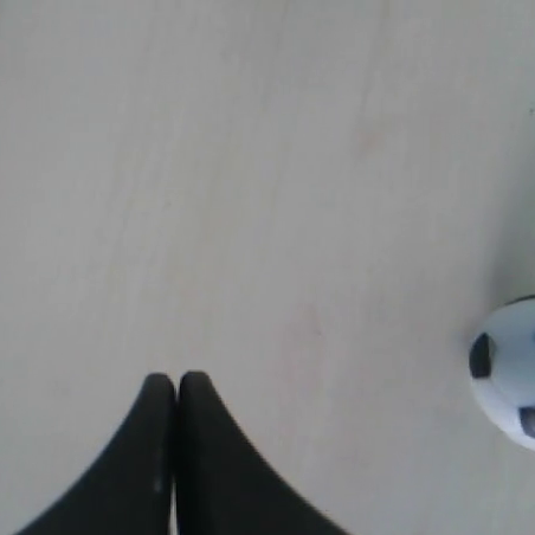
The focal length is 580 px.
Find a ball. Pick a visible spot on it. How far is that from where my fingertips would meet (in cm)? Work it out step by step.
Where the fingertips would meet: at (179, 414), depth ≈ 12.0 cm
Ball: at (516, 349), depth ≈ 12.2 cm
Forward = object depth - fingertip depth = 12.2 - 12.0 = 0.2 cm
Right of the fingertips ≈ 7.0 cm
Down from the fingertips ≈ -1.3 cm
Total distance = √(forward² + right² + down²) = √(0.2² + 7.0² + (-1.3)²) = 7.1 cm
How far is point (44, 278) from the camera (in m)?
0.16
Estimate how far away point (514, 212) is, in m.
0.14
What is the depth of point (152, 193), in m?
0.15
